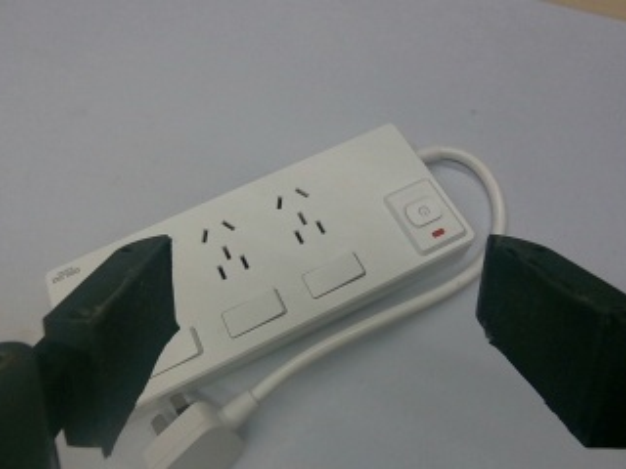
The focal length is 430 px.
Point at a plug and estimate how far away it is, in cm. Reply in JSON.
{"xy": [196, 444], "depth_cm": 17.8}
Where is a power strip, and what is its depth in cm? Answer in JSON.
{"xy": [298, 247], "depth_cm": 22.1}
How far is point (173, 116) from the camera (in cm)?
29.4
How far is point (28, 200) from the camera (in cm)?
27.3
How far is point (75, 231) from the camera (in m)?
0.261
